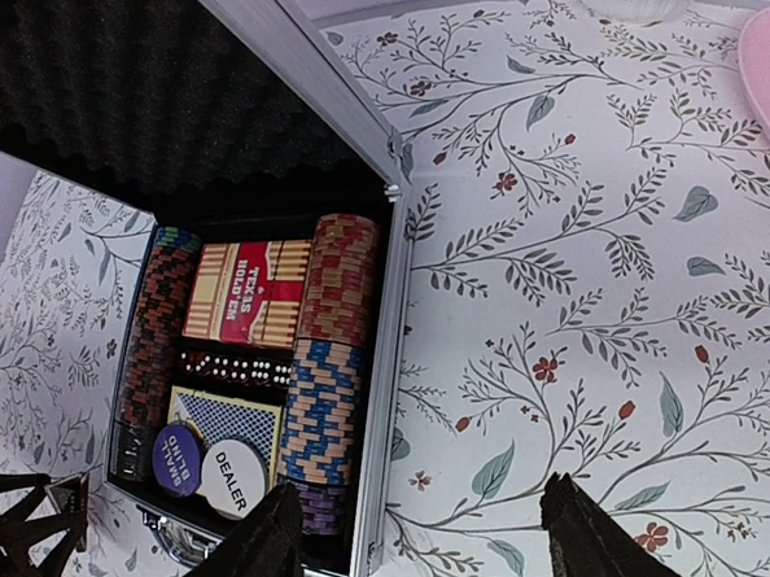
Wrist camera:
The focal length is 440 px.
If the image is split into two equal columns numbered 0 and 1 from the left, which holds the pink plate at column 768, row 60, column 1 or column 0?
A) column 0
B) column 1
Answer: B
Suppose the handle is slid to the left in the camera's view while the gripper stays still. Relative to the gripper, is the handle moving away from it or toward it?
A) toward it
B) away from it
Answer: B
